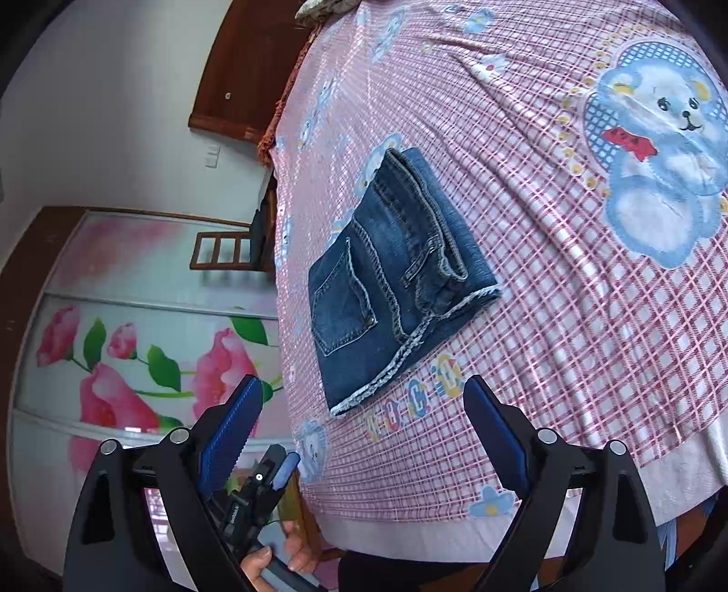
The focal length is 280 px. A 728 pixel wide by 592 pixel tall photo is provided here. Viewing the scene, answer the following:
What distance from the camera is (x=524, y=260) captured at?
18.0 centimetres

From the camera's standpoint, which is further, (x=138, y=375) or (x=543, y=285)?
(x=138, y=375)

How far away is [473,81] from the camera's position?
0.714 ft

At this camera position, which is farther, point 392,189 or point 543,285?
point 392,189

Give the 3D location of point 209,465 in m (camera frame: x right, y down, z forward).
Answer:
(-0.044, 0.046, 0.062)

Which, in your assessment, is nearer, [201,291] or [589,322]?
[589,322]

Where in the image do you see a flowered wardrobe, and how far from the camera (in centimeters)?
(137, 342), 121.4 centimeters

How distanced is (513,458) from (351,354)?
0.871 ft

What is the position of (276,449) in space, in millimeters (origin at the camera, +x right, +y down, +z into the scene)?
(-85, 140, 239)

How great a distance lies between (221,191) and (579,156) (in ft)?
7.408

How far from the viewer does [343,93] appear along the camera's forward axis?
21.86 inches

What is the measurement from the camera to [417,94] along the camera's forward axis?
0.307m

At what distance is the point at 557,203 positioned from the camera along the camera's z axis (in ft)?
0.508

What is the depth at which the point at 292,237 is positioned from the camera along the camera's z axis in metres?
0.756

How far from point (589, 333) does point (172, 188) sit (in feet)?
7.894

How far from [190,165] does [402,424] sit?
2.169m

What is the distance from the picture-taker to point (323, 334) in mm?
388

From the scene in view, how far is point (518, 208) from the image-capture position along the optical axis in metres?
0.184
